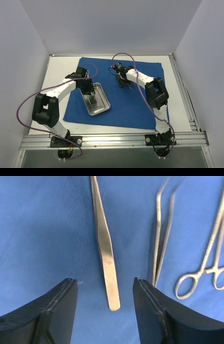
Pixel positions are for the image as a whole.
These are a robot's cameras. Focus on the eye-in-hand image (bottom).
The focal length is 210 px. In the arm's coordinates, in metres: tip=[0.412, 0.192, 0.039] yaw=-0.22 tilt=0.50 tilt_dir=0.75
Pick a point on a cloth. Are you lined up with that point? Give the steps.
Cloth: pixel (11, 207)
Where the gripper would land: (95, 268)
Error right in the picture ≈ -0.053 m
Error up in the picture ≈ 0.052 m
Picture right, in the arm's axes = (cos(yaw), sin(yaw)) = (cos(-0.22), sin(-0.22)) = (0.976, -0.218)
Picture up, in the arm's axes = (-sin(yaw), cos(yaw)) = (0.218, 0.976)
Move = error right · picture right + error up · picture up = -0.053 · (0.976, -0.218) + 0.052 · (0.218, 0.976) = (-0.040, 0.062) m
New position = tip + move = (0.412, 0.192) + (-0.040, 0.062) = (0.372, 0.254) m
Distance to move = √((-0.040)² + 0.062²) = 0.074 m
Lined up (within 0.02 m)? 0.074 ≥ 0.02, so no
